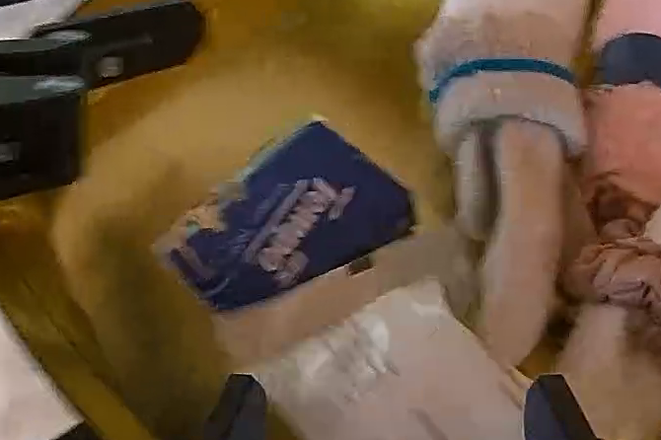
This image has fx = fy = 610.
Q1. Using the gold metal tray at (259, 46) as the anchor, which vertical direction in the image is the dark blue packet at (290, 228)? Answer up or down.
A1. down

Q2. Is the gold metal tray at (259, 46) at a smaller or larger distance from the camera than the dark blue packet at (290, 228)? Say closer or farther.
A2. farther

